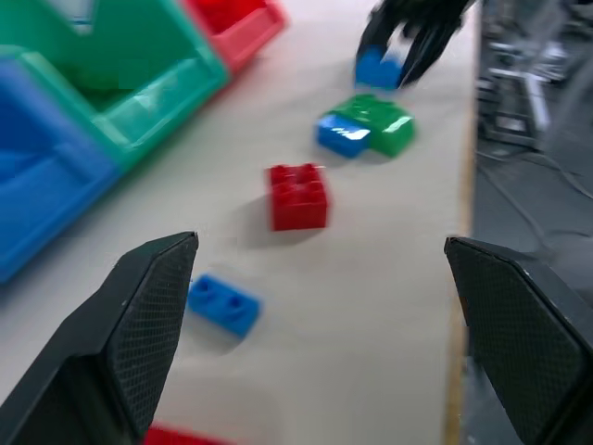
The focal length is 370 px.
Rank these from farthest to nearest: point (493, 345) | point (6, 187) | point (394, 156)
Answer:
point (394, 156) → point (6, 187) → point (493, 345)

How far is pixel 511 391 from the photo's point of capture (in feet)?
0.237

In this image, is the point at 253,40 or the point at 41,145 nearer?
the point at 41,145

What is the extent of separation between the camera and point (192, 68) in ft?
0.822

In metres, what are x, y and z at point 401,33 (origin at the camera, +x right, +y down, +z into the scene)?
(0.087, -0.156, 0.298)

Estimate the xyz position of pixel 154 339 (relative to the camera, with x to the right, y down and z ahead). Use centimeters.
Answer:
(-2.8, 2.3, 7.1)

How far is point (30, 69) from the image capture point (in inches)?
6.63

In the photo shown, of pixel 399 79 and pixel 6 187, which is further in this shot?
pixel 399 79

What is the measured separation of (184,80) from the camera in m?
0.243

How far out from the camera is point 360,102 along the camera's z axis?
0.873 ft

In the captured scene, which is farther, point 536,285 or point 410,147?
point 410,147

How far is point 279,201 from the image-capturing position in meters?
0.194

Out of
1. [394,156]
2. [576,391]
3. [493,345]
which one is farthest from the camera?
[394,156]

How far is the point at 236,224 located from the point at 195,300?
0.184 feet

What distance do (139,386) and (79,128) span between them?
16.1 cm

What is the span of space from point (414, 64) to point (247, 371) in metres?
0.255

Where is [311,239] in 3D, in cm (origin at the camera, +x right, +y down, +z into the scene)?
(0.8, 0.9, 19.9)

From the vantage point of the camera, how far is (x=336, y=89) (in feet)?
1.018

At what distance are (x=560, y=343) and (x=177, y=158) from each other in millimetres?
230

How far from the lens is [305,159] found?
24.6 centimetres

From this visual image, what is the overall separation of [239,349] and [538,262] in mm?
117

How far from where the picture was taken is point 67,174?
0.567ft

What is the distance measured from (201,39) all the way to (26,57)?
12.1 centimetres
